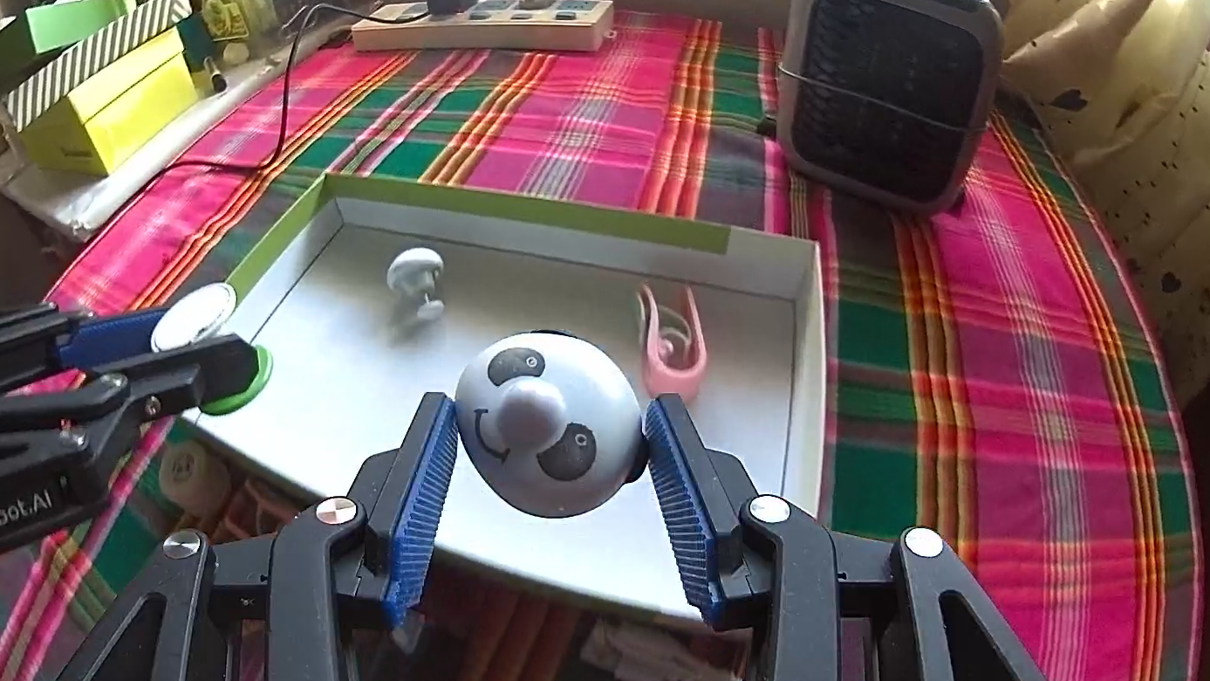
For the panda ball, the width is 3.9 centimetres.
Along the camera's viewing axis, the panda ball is 10.6 centimetres out.
